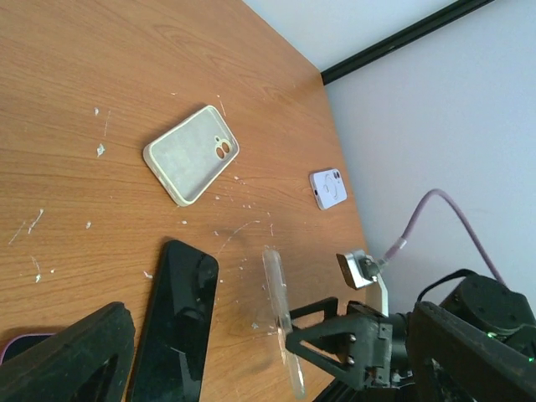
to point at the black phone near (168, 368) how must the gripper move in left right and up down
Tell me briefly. Shift 87 mm left and 178 mm down.
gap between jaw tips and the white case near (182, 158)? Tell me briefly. About 304 mm.
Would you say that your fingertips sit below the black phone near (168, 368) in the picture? No.
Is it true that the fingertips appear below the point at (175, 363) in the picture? No.
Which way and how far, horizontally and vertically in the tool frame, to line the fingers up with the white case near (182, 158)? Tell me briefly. Move the gripper 98 mm left and 39 mm down.
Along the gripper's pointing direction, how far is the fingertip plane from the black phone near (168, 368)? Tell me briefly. Still 124 mm.
